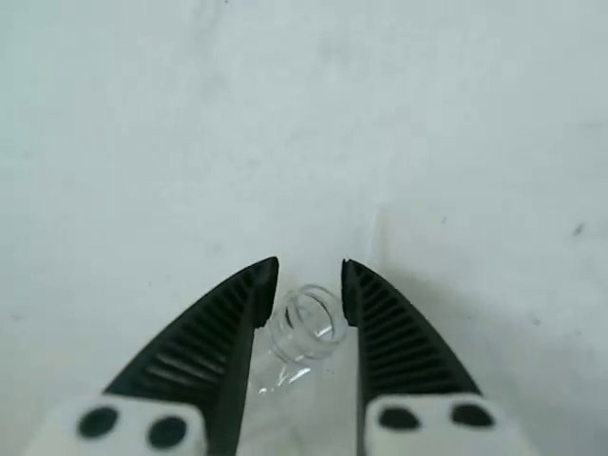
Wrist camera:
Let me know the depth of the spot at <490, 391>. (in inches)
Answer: 5.6 inches.
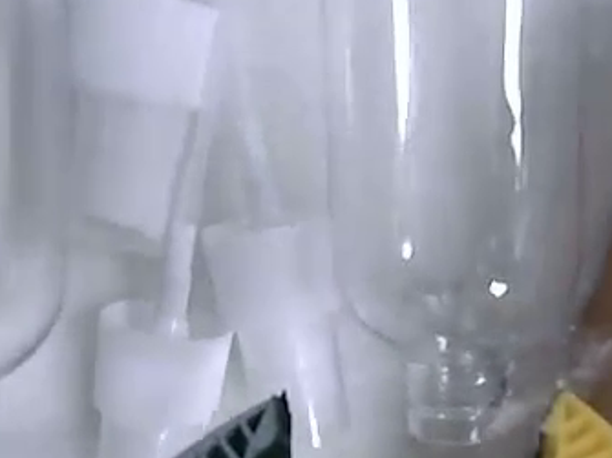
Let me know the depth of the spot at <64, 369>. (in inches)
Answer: 6.5 inches.
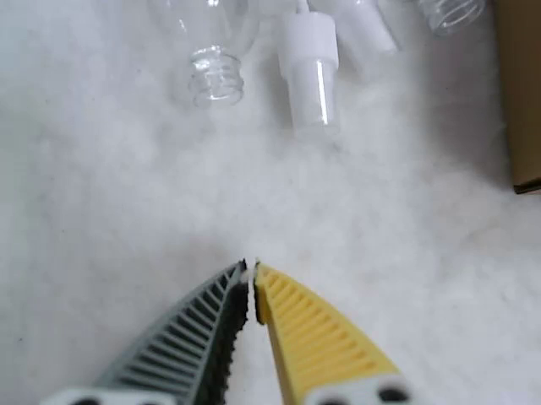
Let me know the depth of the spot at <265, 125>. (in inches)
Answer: 6.4 inches.
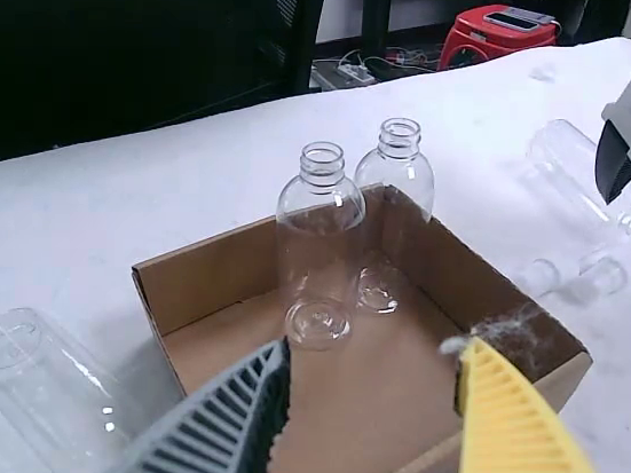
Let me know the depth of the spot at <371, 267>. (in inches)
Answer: 12.2 inches.
